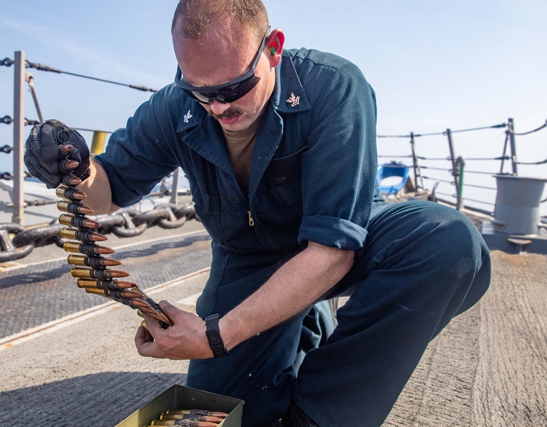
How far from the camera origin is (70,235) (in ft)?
4.93

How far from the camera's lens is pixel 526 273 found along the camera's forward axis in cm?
369

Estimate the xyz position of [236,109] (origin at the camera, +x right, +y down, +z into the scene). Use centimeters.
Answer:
(-11, -32, 152)

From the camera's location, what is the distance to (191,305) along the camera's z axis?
265 centimetres

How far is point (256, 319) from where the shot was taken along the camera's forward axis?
4.31 feet

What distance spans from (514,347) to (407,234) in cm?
115

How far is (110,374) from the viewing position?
6.09 ft

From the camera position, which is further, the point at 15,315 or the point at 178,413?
the point at 15,315

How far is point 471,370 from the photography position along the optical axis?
1.93 m

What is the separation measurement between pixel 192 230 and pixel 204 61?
12.7 ft

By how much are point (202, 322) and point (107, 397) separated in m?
0.64

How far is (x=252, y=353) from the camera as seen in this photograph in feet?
5.52

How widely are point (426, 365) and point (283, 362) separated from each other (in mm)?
682

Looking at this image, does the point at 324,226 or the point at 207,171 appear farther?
the point at 207,171

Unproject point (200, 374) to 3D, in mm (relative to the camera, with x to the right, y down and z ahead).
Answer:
(-252, 558, 1698)

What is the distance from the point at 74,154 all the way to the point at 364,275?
1000 mm

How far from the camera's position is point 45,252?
3.73 m

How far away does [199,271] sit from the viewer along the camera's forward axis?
11.0 ft

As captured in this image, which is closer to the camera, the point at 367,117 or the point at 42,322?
the point at 367,117

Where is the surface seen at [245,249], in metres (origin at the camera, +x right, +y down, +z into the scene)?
(-0.11, 0.14, 1.87)

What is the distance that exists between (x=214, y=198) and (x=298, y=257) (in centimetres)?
56

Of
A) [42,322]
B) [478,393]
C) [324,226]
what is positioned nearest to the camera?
[324,226]

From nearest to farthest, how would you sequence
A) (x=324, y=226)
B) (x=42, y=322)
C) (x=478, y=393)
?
1. (x=324, y=226)
2. (x=478, y=393)
3. (x=42, y=322)
